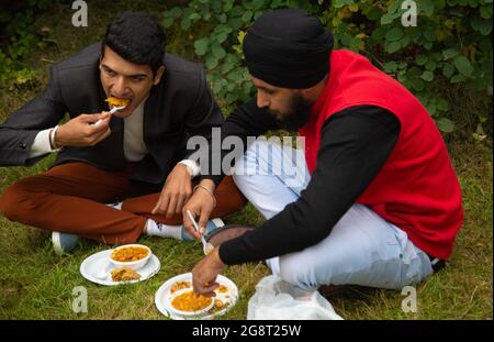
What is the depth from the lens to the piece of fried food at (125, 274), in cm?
266.3
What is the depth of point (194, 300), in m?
2.379
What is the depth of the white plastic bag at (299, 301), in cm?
221.3
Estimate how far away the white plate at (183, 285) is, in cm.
247.9
